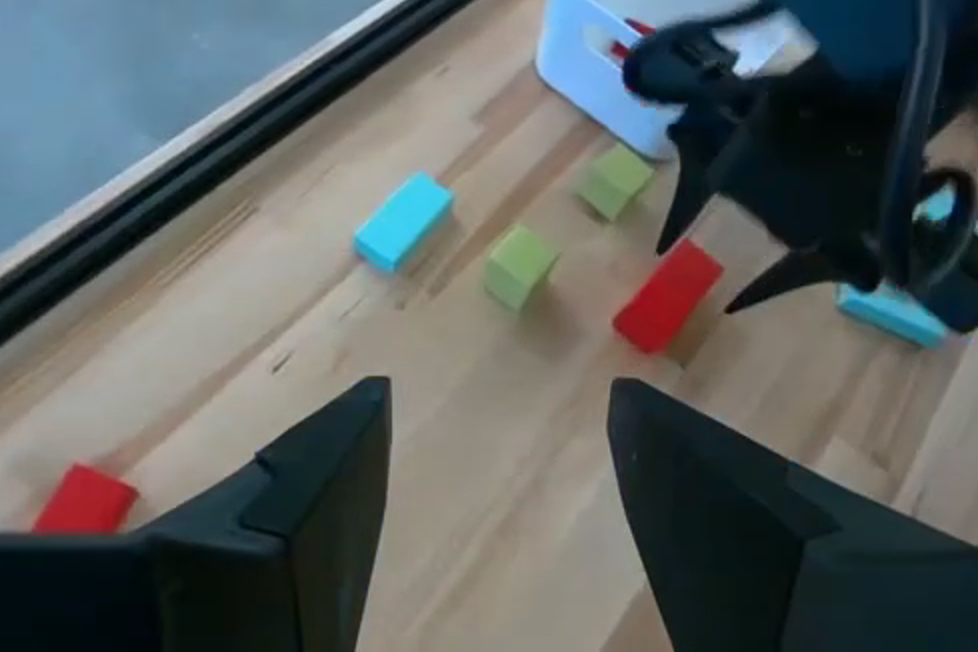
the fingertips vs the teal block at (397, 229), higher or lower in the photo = lower
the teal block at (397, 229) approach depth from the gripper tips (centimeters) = 26
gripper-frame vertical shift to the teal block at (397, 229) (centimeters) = down by 3
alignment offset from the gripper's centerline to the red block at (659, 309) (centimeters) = right by 10 and down by 7
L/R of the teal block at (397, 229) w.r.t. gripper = left
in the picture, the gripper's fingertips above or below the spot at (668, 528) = above
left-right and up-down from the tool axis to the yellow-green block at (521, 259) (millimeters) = right by 26 and down by 44
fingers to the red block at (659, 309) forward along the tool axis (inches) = 9
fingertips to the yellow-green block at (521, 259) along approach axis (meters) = 0.24
